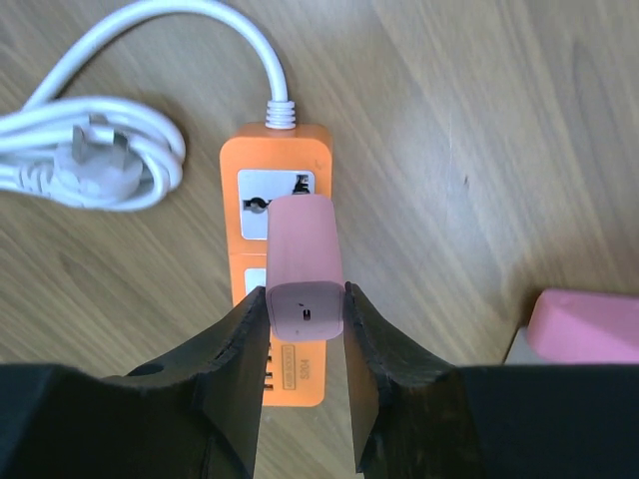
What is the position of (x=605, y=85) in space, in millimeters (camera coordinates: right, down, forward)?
(130, -72, 178)

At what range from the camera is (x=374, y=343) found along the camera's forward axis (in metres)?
0.088

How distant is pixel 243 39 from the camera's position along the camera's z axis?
0.177 meters

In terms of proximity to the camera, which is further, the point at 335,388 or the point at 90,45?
the point at 335,388

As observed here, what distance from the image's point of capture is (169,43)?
7.04 inches

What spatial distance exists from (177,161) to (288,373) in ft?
0.419

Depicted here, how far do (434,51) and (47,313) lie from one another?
0.902 ft

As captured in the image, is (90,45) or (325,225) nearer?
(325,225)

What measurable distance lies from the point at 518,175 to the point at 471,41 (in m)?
0.069

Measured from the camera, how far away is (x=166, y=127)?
17.9 centimetres

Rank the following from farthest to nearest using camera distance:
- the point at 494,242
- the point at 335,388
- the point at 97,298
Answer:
the point at 335,388
the point at 97,298
the point at 494,242

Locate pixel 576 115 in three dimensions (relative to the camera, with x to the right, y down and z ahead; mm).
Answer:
(121, -60, 185)

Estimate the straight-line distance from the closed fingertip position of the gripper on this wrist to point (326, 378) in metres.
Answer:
0.138

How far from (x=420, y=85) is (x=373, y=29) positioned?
0.033 metres

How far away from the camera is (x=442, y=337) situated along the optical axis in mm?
247

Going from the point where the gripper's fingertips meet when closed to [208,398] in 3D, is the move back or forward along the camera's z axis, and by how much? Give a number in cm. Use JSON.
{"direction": "back", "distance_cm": 8.8}

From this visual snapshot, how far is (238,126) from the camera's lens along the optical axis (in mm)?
194

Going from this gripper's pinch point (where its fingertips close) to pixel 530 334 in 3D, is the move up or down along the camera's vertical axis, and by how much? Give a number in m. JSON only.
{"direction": "down", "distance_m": 0.033}

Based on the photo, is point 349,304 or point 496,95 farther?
point 496,95

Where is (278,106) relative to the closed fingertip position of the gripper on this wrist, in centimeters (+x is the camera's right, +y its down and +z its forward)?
(-1.4, -8.0, 2.5)

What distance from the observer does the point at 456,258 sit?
22.2cm

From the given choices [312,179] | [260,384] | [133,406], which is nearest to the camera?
[133,406]

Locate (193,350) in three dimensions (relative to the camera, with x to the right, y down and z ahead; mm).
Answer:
(-28, 24, 86)

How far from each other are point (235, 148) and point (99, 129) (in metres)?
0.060

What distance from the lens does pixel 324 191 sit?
173mm

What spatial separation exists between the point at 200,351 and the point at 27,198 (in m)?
0.196

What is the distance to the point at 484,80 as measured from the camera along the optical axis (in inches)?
7.09
